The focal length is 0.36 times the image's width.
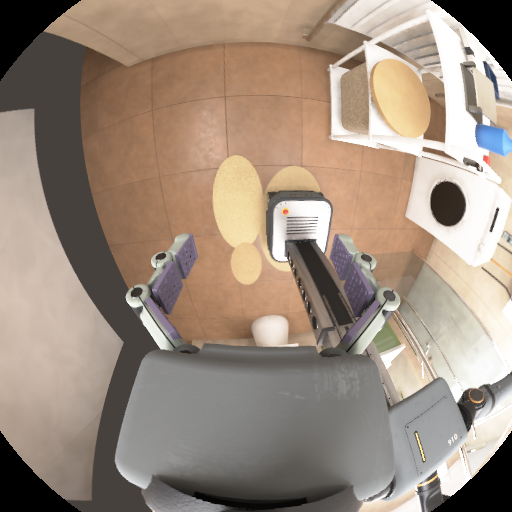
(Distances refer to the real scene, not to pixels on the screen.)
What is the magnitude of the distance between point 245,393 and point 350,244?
112 millimetres

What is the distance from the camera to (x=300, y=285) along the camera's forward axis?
923mm

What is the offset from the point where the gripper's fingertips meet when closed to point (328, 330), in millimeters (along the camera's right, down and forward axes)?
(263, 285, 480)

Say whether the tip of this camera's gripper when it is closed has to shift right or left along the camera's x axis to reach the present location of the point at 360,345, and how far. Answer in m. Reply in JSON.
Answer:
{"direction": "right", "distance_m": 0.039}

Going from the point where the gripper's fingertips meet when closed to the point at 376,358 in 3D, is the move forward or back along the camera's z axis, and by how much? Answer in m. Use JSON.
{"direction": "forward", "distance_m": 0.352}

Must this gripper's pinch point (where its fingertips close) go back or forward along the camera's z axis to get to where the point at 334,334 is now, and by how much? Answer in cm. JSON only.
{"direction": "forward", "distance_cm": 46.8}

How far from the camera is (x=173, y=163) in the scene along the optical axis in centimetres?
108.2

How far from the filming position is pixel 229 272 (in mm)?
1612

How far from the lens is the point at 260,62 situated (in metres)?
0.738

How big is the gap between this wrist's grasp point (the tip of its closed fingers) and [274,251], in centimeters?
110.2

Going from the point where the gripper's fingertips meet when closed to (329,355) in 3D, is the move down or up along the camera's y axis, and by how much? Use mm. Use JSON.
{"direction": "down", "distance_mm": 44}

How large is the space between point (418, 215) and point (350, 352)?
6.256ft

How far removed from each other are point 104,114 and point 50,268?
5.219 feet

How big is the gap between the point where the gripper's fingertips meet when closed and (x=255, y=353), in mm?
96

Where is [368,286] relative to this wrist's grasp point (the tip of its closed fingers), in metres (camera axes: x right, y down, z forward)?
(0.054, 0.025, -0.054)

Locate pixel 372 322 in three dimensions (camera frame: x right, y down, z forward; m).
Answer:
(0.052, 0.030, 0.068)

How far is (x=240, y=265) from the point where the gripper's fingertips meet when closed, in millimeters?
1444

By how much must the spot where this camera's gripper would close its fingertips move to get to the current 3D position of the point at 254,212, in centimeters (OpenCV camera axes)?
(-1.7, -30.7, 119.0)

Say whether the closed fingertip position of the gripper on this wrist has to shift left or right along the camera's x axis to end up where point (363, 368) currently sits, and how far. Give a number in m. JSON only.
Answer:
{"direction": "right", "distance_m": 0.025}

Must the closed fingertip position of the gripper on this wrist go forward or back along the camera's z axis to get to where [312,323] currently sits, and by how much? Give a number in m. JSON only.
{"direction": "forward", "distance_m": 0.606}
